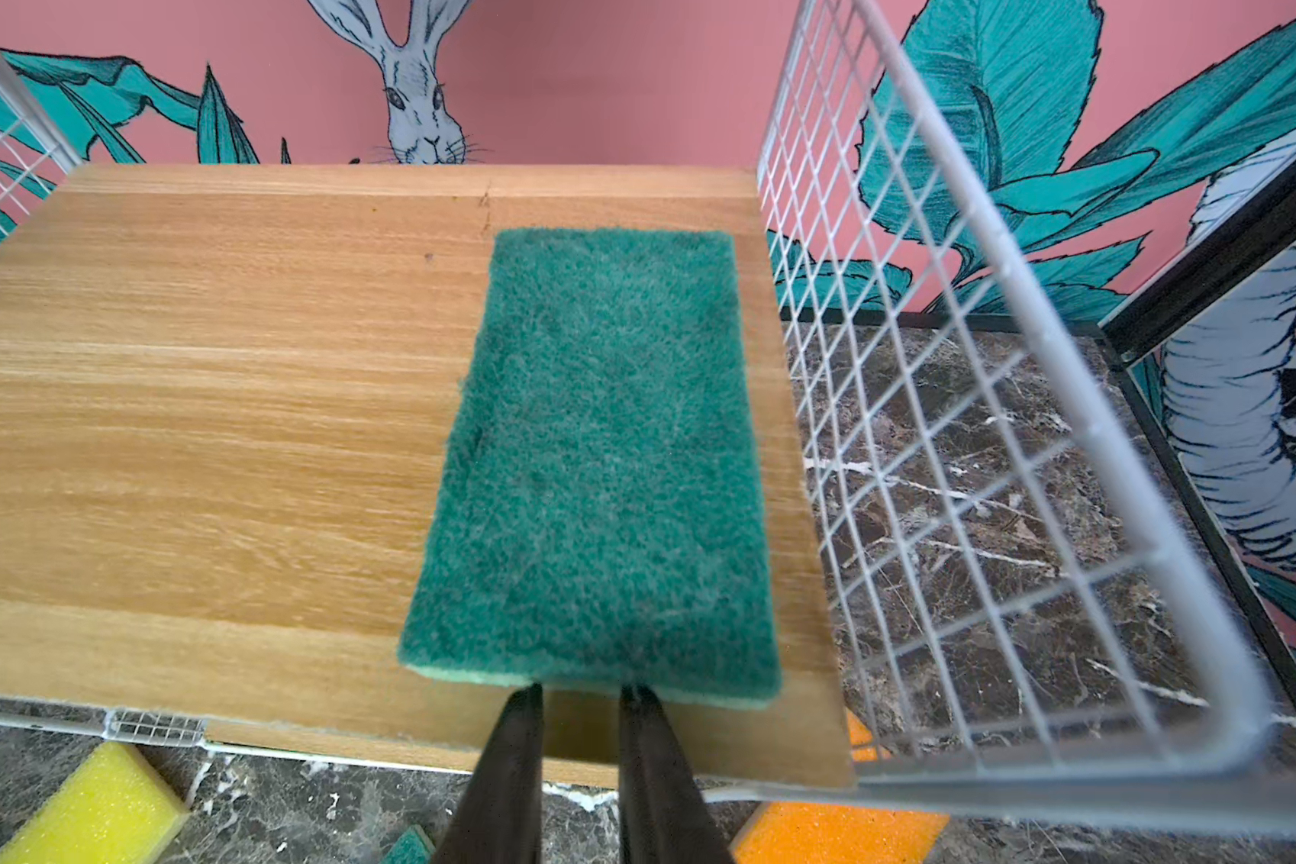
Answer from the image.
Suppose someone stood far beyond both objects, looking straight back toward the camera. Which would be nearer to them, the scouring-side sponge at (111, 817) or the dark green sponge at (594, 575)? the scouring-side sponge
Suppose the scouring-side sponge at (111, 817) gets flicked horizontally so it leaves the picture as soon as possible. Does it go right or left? left
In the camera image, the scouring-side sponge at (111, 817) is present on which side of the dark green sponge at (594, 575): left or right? left
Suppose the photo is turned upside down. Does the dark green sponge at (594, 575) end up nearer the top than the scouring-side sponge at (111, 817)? no
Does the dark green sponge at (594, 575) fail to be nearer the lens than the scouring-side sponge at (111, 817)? no
